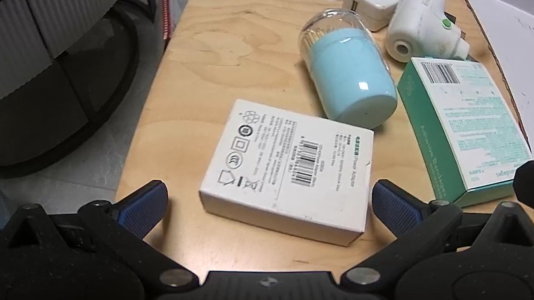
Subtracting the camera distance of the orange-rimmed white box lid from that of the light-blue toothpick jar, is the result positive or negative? Negative.
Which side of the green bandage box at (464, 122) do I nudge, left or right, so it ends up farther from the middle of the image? Left.
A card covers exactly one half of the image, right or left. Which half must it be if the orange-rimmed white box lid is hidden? Right.
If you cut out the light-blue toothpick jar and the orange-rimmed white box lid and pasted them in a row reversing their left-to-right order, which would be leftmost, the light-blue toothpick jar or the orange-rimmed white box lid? The orange-rimmed white box lid.
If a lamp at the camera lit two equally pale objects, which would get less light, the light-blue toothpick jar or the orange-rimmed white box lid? The orange-rimmed white box lid.
